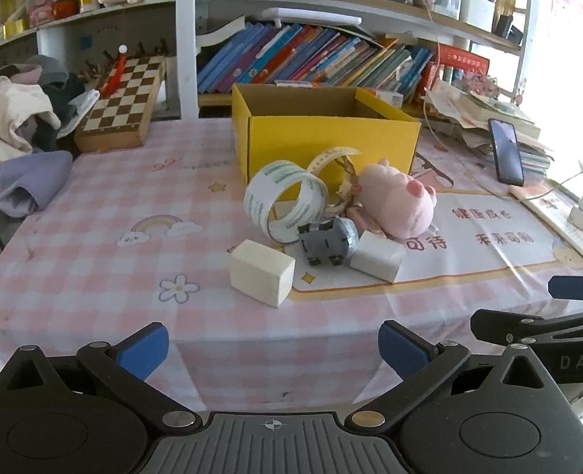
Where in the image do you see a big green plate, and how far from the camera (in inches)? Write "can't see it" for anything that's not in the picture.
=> can't see it
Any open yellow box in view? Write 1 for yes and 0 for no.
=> 1
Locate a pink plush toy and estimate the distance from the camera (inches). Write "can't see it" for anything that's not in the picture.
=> (398,202), 14 inches
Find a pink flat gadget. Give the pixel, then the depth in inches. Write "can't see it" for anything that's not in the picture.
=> can't see it
